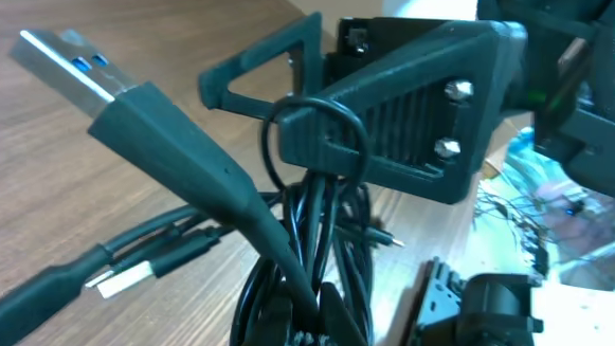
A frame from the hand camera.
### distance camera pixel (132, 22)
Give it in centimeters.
55.7

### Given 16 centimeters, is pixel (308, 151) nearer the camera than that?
yep

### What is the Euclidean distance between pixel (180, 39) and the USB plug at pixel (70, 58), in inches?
23.7

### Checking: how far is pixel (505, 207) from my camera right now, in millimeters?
2501

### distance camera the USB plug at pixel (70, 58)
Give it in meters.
0.050

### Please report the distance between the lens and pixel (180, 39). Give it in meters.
0.584

